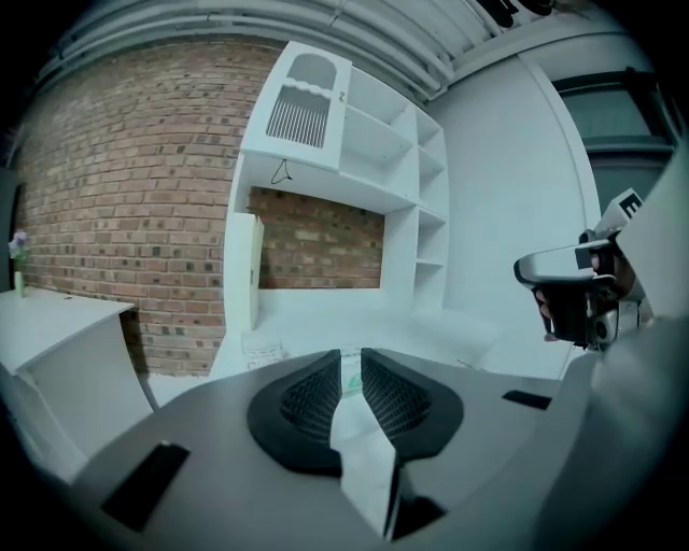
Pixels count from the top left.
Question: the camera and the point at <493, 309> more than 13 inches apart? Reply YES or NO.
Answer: YES

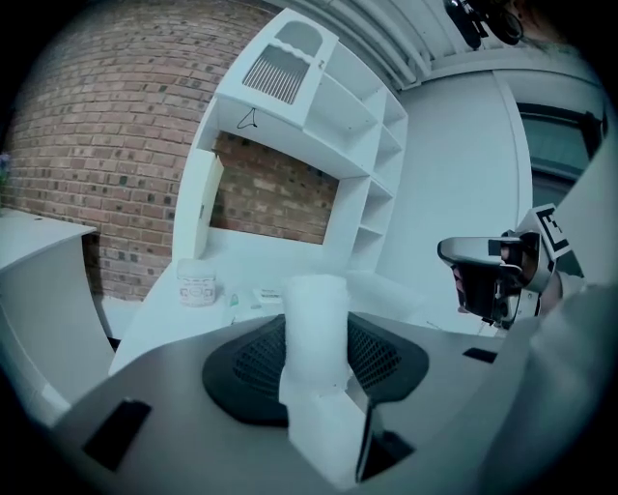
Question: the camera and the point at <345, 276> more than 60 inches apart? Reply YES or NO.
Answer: NO

